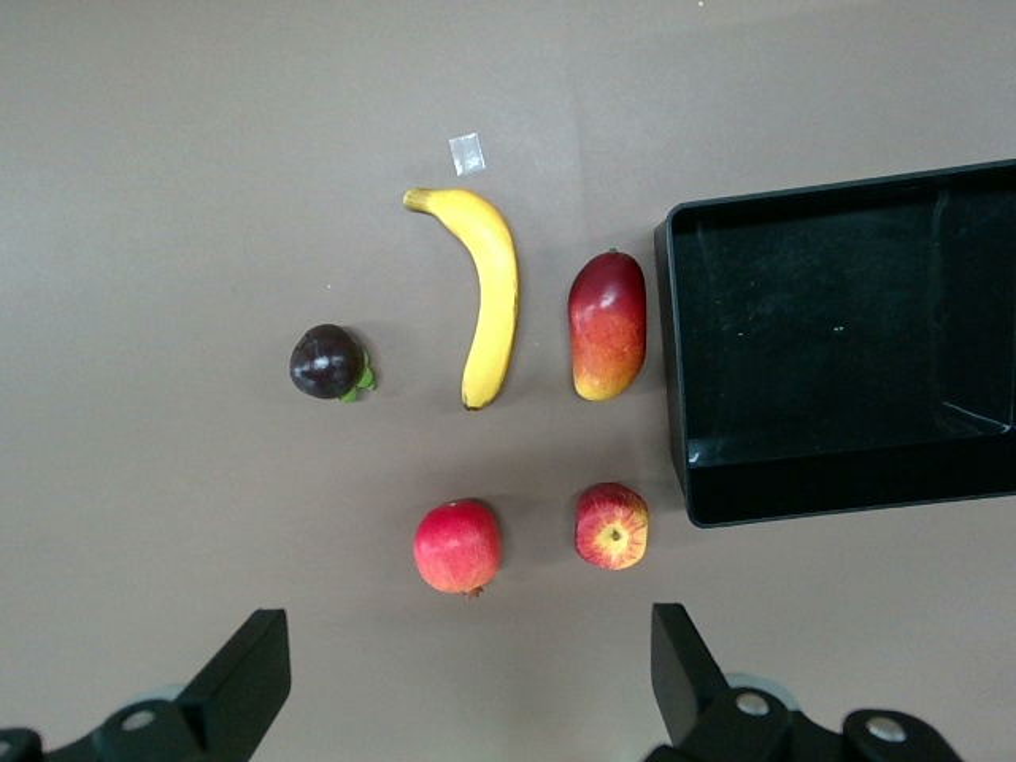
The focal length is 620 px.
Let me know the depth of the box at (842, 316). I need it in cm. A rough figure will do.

52 centimetres

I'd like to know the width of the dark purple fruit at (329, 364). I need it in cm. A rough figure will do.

6 centimetres

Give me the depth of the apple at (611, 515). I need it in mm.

511 millimetres

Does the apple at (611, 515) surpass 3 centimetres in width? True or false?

true

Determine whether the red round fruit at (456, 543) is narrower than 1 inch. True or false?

false

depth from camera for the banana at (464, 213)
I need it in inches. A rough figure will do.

19 inches

